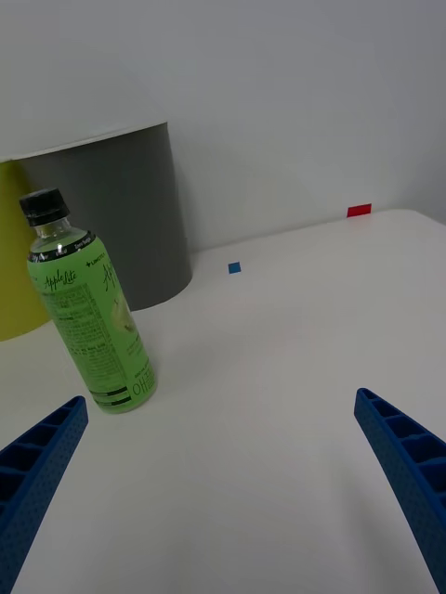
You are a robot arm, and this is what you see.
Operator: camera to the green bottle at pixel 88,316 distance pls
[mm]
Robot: 294
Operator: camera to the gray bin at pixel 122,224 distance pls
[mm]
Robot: 453
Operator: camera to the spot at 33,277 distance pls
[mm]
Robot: 280
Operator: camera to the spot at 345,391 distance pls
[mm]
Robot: 316
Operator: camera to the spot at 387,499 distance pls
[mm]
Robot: 230
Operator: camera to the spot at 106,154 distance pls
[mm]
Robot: 405
